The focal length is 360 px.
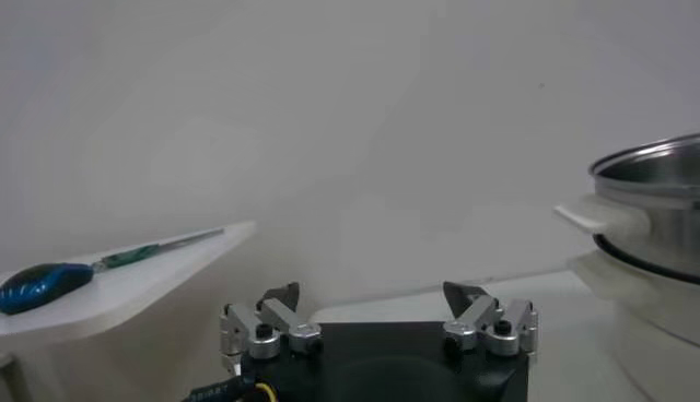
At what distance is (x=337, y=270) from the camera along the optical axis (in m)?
0.692

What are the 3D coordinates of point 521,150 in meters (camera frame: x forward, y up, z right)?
(0.607, 0.092, 0.285)

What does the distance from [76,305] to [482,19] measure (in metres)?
0.660

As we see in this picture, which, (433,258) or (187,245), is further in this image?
(433,258)

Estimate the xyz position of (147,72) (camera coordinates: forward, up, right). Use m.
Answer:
(0.644, 0.238, -0.373)

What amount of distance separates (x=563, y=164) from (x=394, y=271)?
34.8 cm

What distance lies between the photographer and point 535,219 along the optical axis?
0.628m

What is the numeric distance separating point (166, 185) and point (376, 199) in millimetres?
404

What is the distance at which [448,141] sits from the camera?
61.7cm

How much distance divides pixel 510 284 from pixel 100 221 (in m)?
0.799

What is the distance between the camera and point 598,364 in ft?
1.282

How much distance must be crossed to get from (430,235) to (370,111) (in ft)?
0.805

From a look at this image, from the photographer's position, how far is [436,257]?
2.176ft

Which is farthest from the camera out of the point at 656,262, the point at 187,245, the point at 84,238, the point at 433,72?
the point at 84,238

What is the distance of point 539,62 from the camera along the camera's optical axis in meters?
0.576

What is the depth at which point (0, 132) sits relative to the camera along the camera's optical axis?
0.696 meters

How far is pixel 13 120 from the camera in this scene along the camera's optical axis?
68.8 cm

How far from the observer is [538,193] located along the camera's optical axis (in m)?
0.619

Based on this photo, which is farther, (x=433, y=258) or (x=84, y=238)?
(x=84, y=238)

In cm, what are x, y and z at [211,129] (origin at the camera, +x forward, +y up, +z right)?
(65.5, 13.7, -25.9)

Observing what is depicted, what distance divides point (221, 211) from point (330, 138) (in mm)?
255

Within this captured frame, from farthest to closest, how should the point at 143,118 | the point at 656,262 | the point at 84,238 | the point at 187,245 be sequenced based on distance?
the point at 84,238 > the point at 143,118 > the point at 187,245 > the point at 656,262

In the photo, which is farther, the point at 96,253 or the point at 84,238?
the point at 84,238
